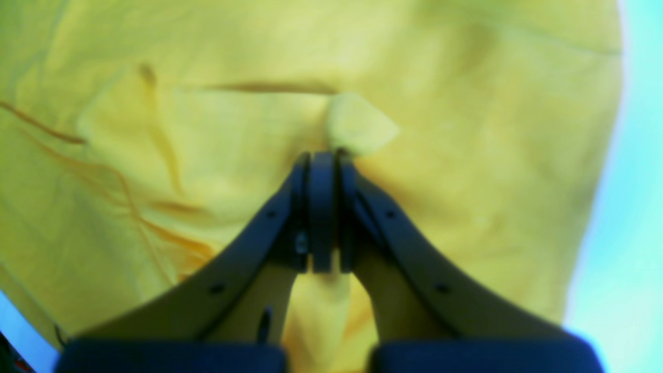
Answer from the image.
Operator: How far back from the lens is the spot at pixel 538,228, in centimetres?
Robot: Around 13.8 cm.
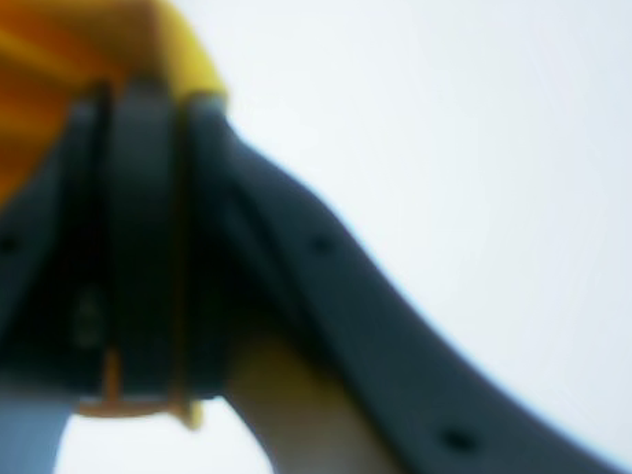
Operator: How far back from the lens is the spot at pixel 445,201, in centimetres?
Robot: Around 29.3 cm.
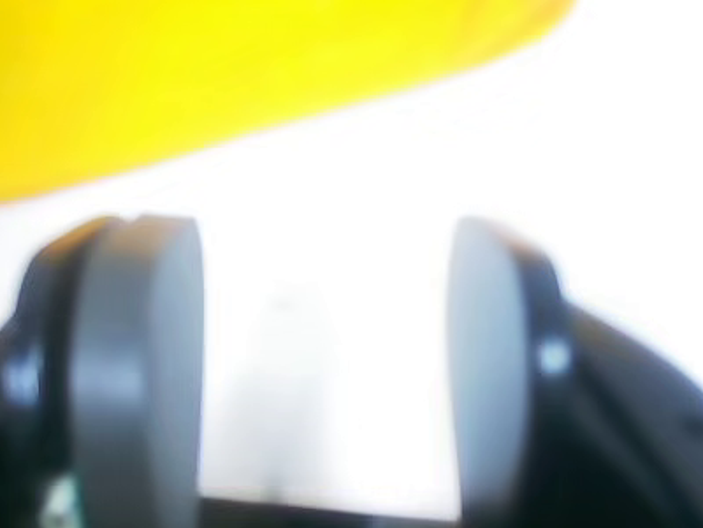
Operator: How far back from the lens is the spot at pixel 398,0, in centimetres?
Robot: Around 19.9 cm.
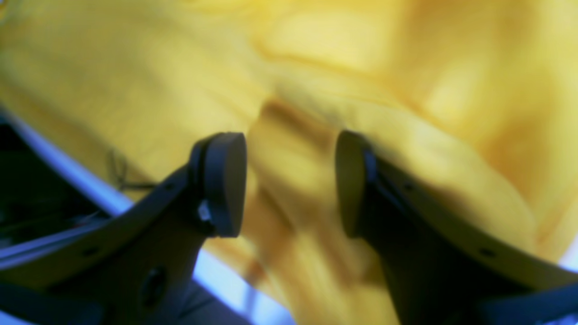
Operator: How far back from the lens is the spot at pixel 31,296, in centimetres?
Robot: Around 4.0 cm.
